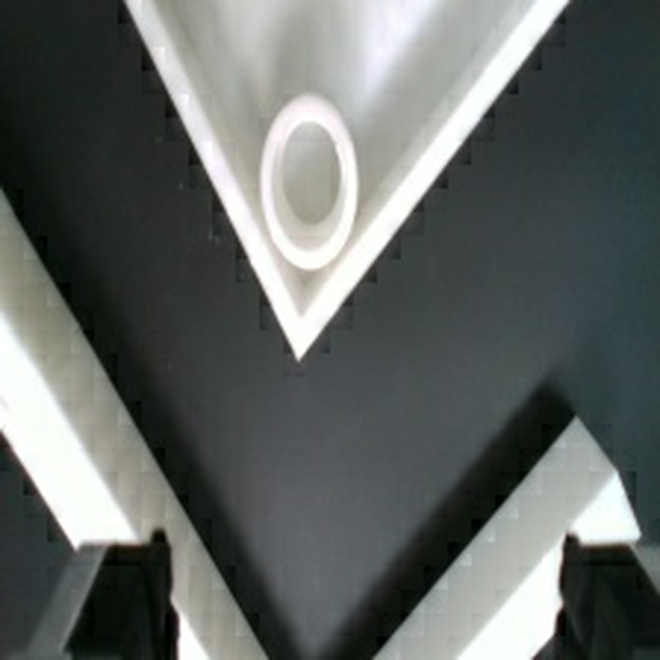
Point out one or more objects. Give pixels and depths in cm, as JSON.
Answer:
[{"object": "panel", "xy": [399, 60], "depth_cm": 17.3}, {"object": "round socket", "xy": [307, 172], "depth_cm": 17.7}]

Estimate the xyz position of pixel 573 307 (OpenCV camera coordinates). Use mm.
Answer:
(99, -4, 195)

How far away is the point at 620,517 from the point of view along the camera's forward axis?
17.9cm

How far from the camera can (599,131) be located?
0.183 metres

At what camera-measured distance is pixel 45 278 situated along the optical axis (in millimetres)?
179

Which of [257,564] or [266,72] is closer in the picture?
[266,72]

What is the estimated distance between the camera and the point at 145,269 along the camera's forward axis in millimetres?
185

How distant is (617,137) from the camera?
18.4 centimetres

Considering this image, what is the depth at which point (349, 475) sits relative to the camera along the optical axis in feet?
0.663

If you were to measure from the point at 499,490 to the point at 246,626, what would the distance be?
116mm

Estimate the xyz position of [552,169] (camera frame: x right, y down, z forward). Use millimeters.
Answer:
(86, -35, 185)

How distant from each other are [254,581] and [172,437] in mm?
51

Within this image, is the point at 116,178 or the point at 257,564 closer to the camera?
the point at 116,178

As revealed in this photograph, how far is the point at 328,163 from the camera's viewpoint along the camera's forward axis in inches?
6.96

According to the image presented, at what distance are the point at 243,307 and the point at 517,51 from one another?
0.369 ft

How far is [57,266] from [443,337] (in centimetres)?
15.5

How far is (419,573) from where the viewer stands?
0.693ft
